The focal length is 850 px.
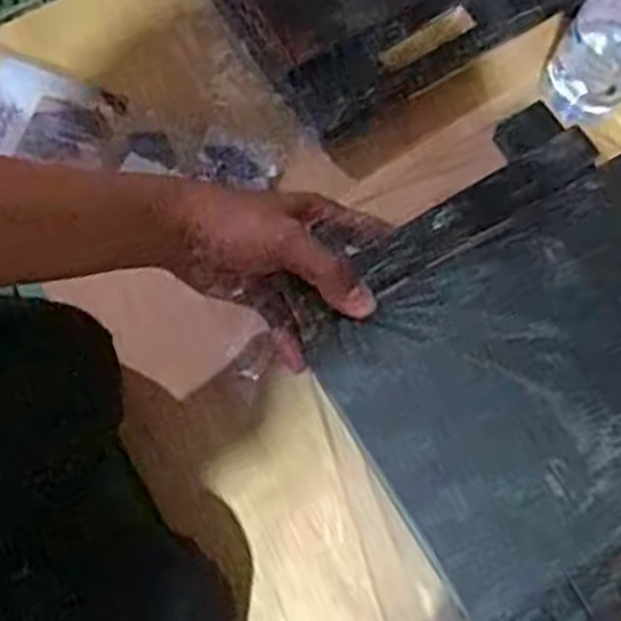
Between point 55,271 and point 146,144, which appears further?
point 146,144

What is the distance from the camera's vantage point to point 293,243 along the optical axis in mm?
426

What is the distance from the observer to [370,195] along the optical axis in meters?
0.54

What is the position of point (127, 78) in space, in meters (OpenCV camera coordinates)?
(-0.126, -0.160, 0.569)

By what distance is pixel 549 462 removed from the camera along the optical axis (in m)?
0.43

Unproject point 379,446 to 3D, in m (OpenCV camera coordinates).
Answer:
(0.034, 0.068, 0.438)

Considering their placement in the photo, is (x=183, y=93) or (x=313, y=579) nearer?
(x=313, y=579)

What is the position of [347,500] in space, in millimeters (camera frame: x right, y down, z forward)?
(21, 110, 511)

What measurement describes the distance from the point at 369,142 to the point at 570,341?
7.49 inches

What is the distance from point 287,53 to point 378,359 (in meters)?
0.23

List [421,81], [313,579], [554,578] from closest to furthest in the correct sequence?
[554,578], [313,579], [421,81]

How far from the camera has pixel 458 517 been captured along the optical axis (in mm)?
423

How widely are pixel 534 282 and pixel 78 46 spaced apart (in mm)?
369

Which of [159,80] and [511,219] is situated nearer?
[511,219]

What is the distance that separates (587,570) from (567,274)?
14.2 centimetres

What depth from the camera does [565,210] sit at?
0.44 metres

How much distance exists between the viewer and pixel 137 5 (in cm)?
58.1

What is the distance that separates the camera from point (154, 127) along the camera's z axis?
0.56m

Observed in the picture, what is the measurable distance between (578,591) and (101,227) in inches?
10.97

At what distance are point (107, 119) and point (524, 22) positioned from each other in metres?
0.29

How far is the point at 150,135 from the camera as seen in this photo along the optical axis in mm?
556

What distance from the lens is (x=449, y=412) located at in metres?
0.43

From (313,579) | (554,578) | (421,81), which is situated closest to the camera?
(554,578)
